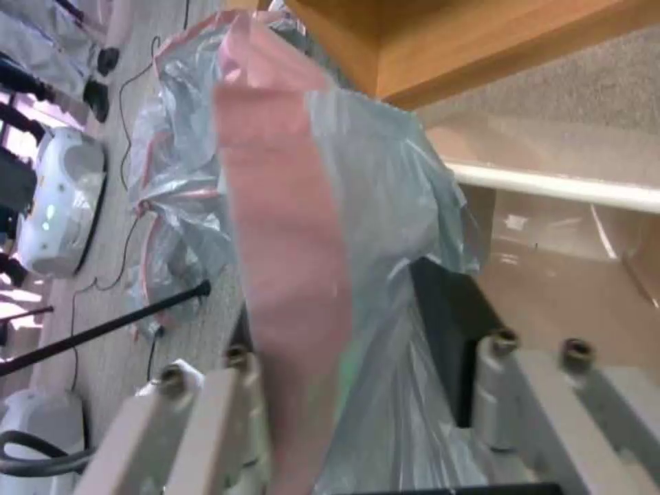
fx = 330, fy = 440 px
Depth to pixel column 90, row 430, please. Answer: 4.0 feet
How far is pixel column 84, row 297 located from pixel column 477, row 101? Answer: 5.9 feet
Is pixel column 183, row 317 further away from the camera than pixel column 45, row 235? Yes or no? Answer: no
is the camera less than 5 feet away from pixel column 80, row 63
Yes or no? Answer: no
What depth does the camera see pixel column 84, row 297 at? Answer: 5.1 feet
